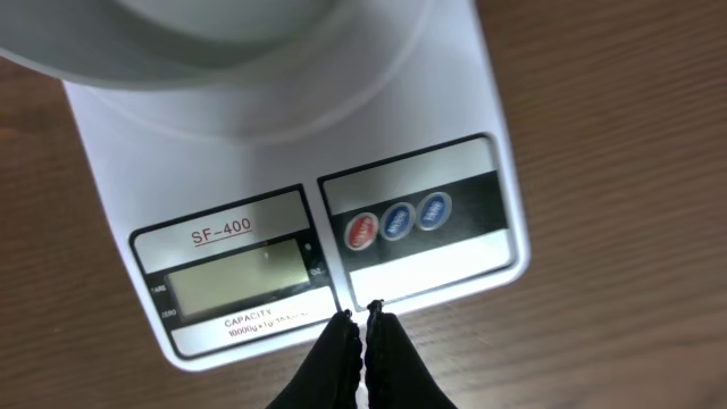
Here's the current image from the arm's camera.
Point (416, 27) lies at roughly 13 centimeters from the camera.
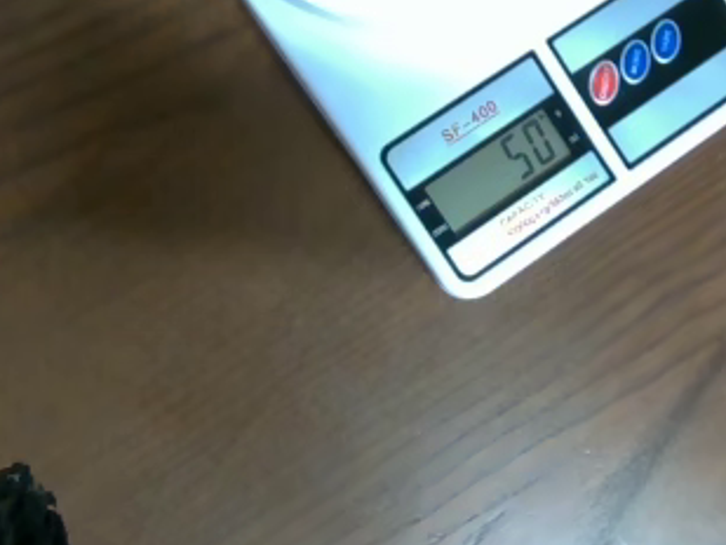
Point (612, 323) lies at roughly 28 centimeters from the camera.
